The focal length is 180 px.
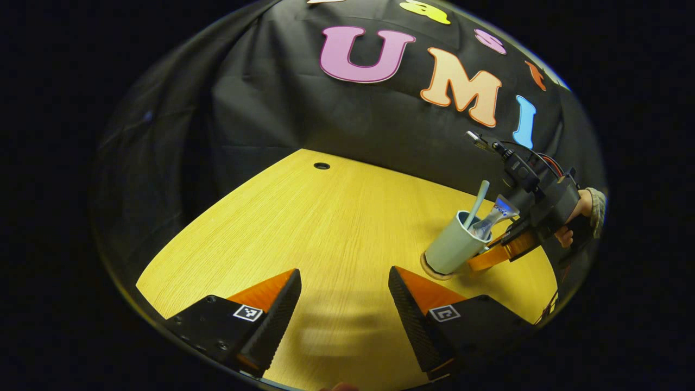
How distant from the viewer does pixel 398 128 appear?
54.4 cm

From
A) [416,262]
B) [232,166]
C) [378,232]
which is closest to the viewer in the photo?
[416,262]

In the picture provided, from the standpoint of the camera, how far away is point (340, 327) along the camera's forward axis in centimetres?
16.6

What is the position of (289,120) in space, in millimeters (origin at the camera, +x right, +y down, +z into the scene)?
(-221, -341, 555)

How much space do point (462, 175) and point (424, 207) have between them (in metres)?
0.326

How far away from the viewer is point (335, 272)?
0.244 meters

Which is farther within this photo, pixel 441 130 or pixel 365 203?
pixel 441 130

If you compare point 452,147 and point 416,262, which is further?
point 452,147

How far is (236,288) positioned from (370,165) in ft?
2.018

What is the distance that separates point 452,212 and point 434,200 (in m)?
0.074

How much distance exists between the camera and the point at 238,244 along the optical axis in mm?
242

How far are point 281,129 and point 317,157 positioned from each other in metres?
0.189

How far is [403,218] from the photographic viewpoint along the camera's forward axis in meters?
0.403

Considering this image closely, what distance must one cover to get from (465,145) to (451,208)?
29.4cm

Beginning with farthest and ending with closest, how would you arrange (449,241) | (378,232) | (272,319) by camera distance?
(378,232), (449,241), (272,319)

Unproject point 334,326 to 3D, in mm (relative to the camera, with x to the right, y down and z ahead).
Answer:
(-18, 178, 166)

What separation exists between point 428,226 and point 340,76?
58.9 centimetres

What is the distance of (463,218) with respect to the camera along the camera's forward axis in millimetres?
258

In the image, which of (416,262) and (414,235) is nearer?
(416,262)

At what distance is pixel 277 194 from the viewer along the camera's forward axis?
0.382 meters

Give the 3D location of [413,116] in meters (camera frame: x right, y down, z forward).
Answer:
(0.223, -0.334, 0.505)

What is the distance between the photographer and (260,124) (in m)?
0.530

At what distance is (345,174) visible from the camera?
0.542m
